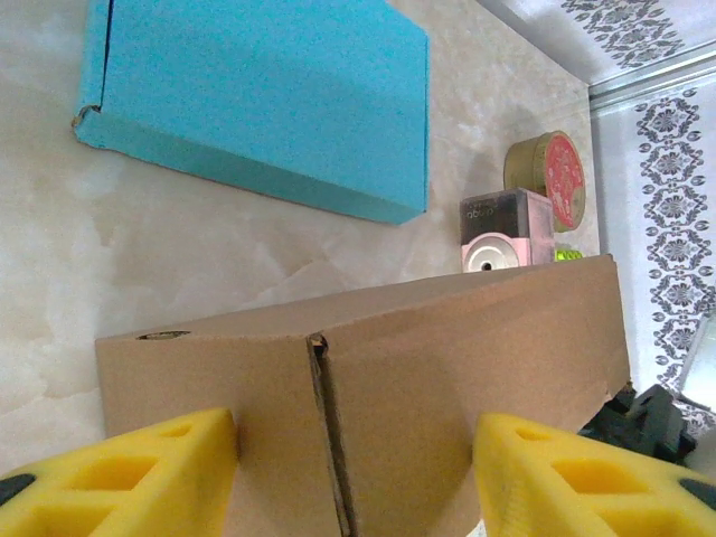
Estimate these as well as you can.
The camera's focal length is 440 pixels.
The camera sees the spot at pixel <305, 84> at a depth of 23 centimetres.
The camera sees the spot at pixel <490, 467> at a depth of 8 centimetres.
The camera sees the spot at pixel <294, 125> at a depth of 22 centimetres.
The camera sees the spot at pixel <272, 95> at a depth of 22 centimetres.
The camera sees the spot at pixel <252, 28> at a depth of 21 centimetres.
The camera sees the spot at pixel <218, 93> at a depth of 20 centimetres.
